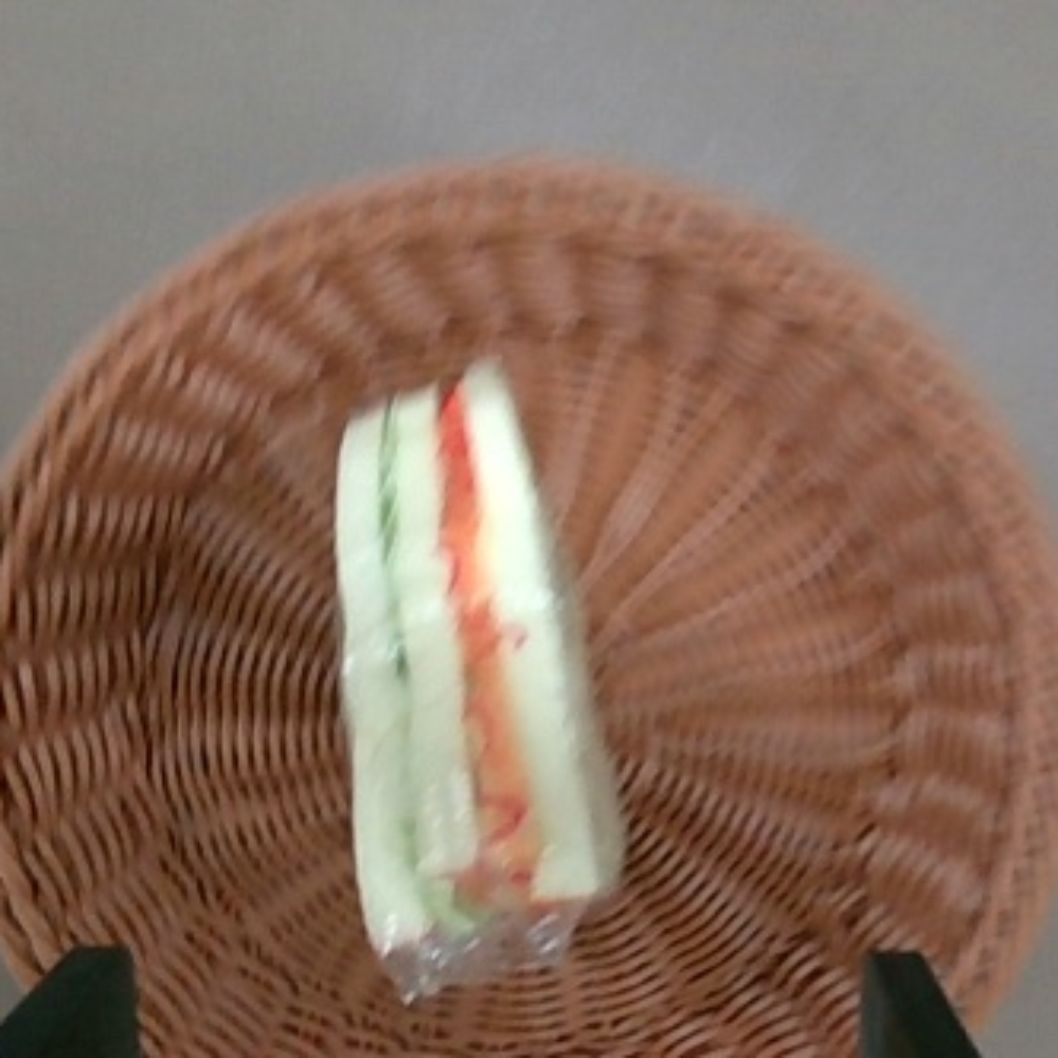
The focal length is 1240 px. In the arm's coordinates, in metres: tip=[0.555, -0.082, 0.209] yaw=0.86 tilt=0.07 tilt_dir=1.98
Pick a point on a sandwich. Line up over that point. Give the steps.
Sandwich: at (462, 684)
Going straight down, the gripper lands at: (525, 784)
Offset right in the image ≈ -0.014 m
Offset up in the image ≈ 0.018 m
Image right, in the arm's axes = (cos(yaw), sin(yaw)) = (cos(0.86), sin(0.86)) = (0.652, 0.758)
Image up, in the arm's axes = (-sin(yaw), cos(yaw)) = (-0.758, 0.652)
Move = offset right * image right + offset up * image up = -0.014 * (0.652, 0.758) + 0.018 * (-0.758, 0.652) = (-0.023, 0.001) m
New position = tip + move = (0.555, -0.082) + (-0.023, 0.001) = (0.532, -0.081) m
Length of the move = sqrt((-0.023)^2 + 0.001^2) = 0.023 m
Lined up already (within 0.02 m)? 0.023 >= 0.02, so no
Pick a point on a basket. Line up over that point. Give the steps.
Basket: at (846, 560)
Going straight down, the gripper lands at: (525, 784)
Offset right in the image ≈ 0.090 m
Offset up in the image ≈ 0.035 m
Image right, in the arm's axes = (cos(yaw), sin(yaw)) = (cos(0.86), sin(0.86)) = (0.652, 0.758)
Image up, in the arm's axes = (-sin(yaw), cos(yaw)) = (-0.758, 0.652)
Move = offset right * image right + offset up * image up = 0.090 * (0.652, 0.758) + 0.035 * (-0.758, 0.652) = (0.032, 0.091) m
New position = tip + move = (0.555, -0.082) + (0.032, 0.091) = (0.587, 0.009) m
Length of the move = sqrt(0.032^2 + 0.091^2) = 0.096 m
Lined up already (within 0.02 m)? 0.096 >= 0.02, so no
